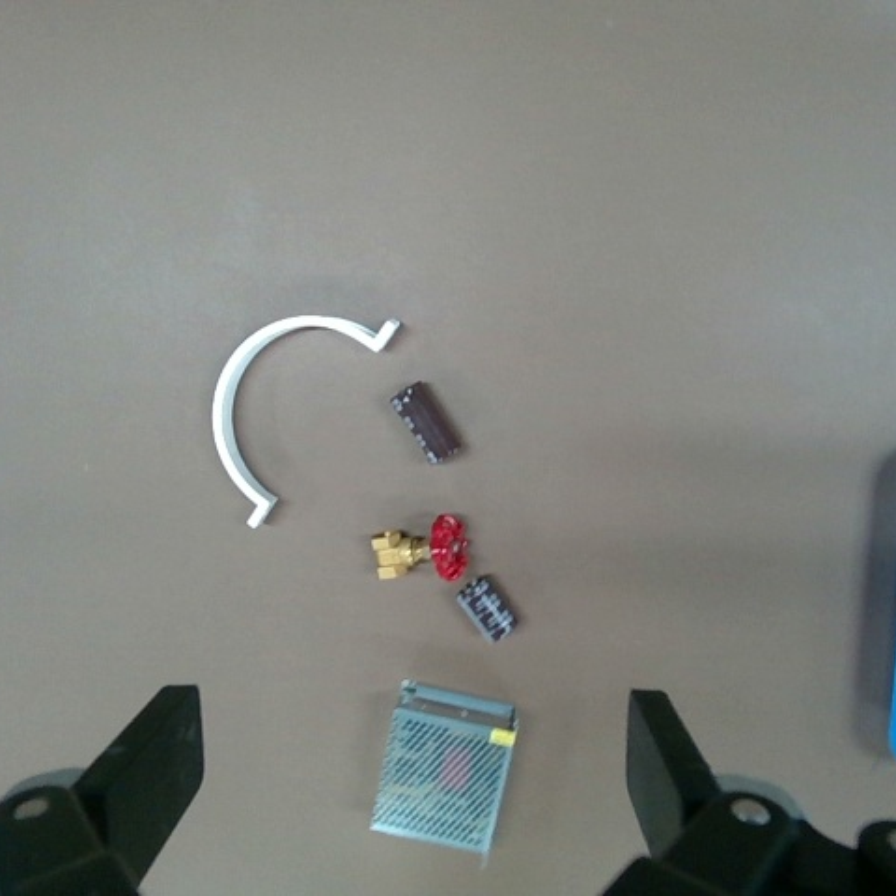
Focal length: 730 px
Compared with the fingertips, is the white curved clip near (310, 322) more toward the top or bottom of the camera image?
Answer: top
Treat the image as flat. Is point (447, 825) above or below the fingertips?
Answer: below
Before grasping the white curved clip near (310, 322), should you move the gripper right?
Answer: no
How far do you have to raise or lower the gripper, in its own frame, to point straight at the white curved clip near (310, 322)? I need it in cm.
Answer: up: 13.0 cm
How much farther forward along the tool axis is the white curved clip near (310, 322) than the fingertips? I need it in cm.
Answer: 40.5 cm
